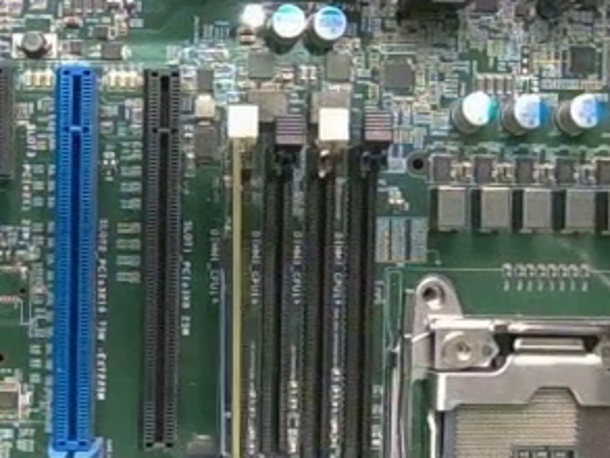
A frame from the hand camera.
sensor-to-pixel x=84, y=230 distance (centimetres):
19.0
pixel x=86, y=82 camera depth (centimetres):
18.9
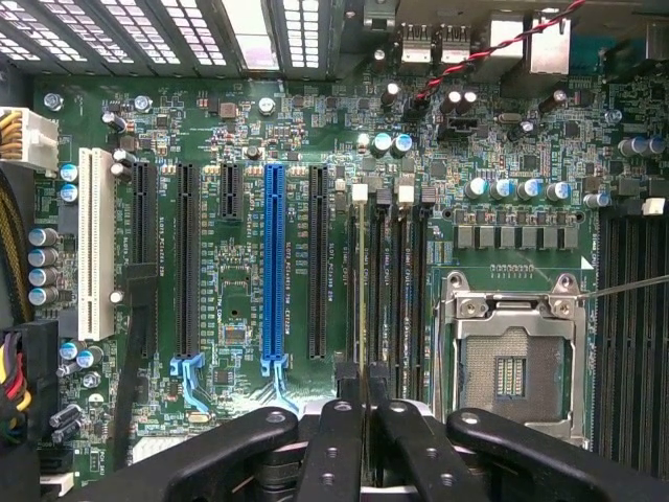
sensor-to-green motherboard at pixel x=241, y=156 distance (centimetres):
19.9
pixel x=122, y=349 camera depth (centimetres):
19.9
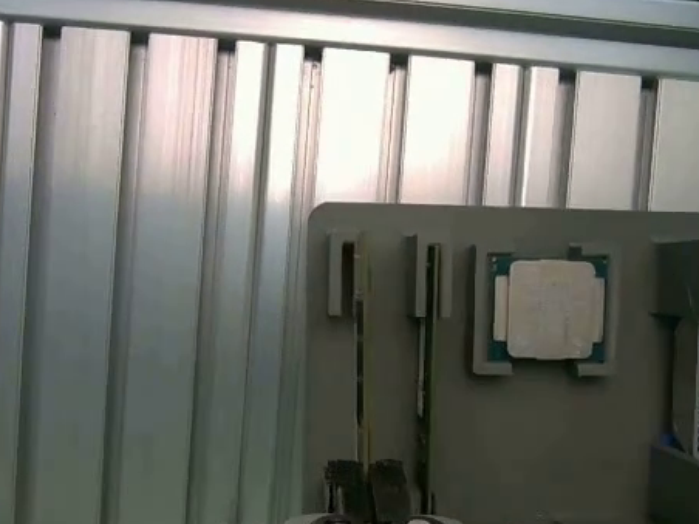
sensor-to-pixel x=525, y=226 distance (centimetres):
27.8
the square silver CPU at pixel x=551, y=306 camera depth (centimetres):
26.4
